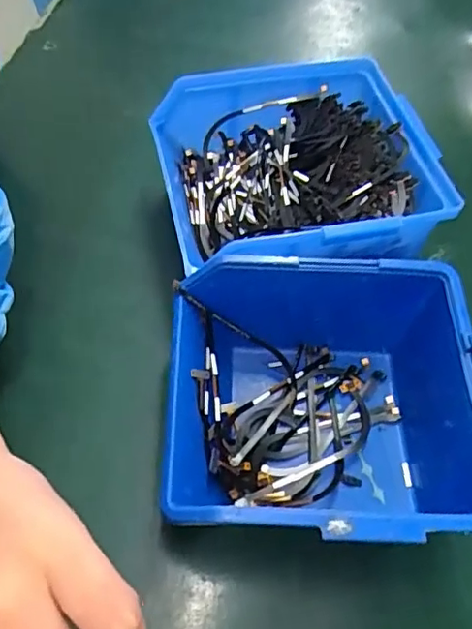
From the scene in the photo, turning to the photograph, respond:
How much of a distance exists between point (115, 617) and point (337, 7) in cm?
56.3

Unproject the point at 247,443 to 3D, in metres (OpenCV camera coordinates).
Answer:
(0.005, 0.059, 0.266)

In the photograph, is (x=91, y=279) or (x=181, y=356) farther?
(x=91, y=279)

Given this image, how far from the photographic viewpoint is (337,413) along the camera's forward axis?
0.286 m

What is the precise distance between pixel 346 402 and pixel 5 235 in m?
0.181

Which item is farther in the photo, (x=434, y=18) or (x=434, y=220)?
(x=434, y=18)

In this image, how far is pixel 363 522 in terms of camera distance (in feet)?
0.660

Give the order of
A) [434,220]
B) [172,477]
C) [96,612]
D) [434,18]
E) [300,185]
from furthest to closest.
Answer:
[434,18]
[300,185]
[434,220]
[172,477]
[96,612]

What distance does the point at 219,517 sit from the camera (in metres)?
0.199

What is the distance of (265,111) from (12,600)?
0.295 m

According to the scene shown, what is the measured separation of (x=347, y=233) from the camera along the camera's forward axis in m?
0.269

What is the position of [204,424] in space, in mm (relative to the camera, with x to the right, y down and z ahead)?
(-14, 48, 254)

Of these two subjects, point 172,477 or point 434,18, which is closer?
point 172,477

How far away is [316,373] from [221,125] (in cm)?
16.7

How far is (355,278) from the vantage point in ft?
0.873

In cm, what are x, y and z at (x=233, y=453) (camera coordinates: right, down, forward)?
(-0.2, 6.2, 25.8)

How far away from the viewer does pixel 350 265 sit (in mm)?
261

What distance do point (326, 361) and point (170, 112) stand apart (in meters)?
0.176

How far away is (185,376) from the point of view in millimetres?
251

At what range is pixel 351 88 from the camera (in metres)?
0.349

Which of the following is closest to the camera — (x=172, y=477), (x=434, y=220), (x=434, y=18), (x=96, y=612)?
(x=96, y=612)

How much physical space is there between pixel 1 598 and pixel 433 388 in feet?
0.714

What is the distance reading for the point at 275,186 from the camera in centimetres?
32.0
